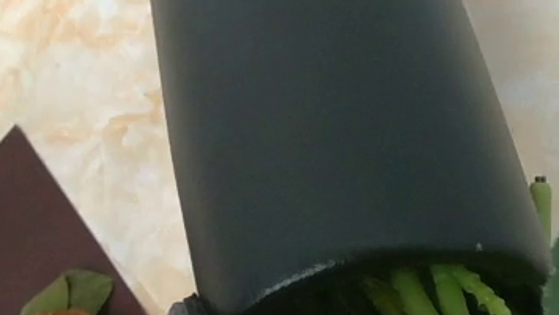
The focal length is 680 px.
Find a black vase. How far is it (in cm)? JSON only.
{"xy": [347, 163], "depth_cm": 12.6}
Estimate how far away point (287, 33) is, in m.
0.140
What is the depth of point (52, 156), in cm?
33.5
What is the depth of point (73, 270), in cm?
30.8
